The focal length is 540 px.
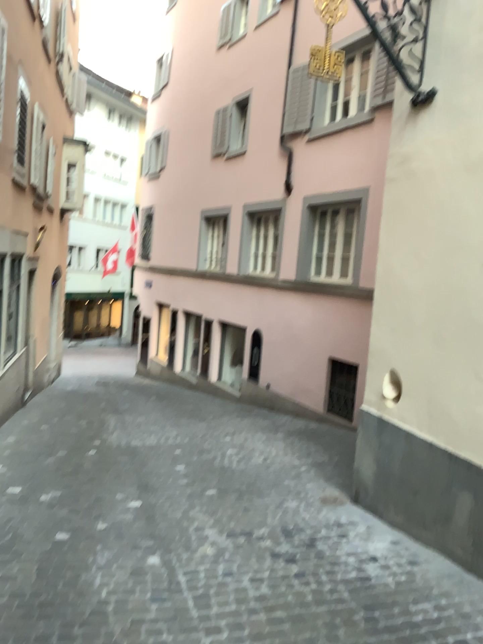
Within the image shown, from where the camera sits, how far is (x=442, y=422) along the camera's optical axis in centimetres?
389

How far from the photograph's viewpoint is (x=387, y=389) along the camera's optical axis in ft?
14.8

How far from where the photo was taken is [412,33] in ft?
13.9

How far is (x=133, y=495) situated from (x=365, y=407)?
222cm

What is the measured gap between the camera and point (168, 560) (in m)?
3.61

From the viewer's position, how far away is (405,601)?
3154 millimetres

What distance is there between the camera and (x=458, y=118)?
3.82 m

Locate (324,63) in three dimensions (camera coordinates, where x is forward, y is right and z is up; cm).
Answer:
(413, 63, 198)

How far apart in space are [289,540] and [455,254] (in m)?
2.41

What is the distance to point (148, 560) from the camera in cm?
360

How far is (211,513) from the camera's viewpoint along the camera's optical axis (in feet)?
14.6

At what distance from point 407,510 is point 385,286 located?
1.84 m

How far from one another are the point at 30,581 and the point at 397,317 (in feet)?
10.7

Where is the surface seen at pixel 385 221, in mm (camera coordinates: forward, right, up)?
(4613, 1223, 848)

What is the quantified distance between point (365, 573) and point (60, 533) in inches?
86.1

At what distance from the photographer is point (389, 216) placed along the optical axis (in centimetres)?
457

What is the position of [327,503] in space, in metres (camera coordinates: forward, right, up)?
(4.75, 0.75, -1.62)

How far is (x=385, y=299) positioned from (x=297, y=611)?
103 inches
